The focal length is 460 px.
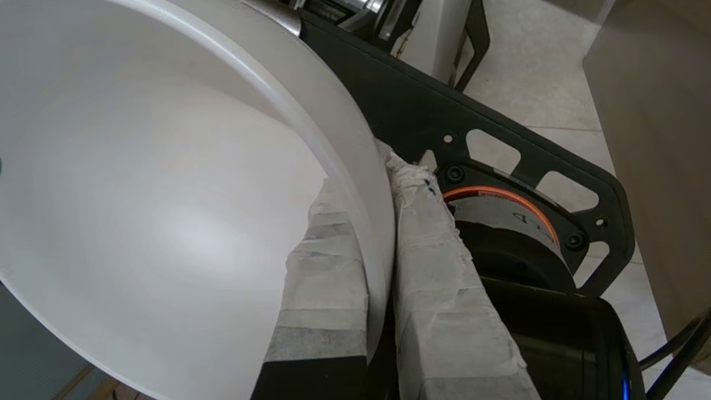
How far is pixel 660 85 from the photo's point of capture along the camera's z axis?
0.551 metres

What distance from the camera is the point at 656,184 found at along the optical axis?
474 millimetres

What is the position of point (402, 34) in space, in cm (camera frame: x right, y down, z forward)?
(8.9, -31.5, 88.5)

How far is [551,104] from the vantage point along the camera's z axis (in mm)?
1048

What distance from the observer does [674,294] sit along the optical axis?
15.04 inches

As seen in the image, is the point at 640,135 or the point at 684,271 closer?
the point at 684,271

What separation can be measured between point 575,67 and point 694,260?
728 mm

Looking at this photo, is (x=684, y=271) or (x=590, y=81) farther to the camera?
(x=590, y=81)

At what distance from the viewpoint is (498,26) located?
1.004 meters

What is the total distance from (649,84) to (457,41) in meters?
0.344

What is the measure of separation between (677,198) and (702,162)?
0.122ft

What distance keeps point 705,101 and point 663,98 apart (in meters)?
0.094

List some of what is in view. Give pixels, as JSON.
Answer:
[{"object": "white bowl", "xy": [127, 193]}]

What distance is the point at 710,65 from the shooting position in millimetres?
457

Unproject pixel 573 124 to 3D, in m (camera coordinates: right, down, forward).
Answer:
(0.490, -0.169, 1.052)

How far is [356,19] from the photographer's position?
0.869 metres

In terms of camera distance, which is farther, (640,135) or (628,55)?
(628,55)

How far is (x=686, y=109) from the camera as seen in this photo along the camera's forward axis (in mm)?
469
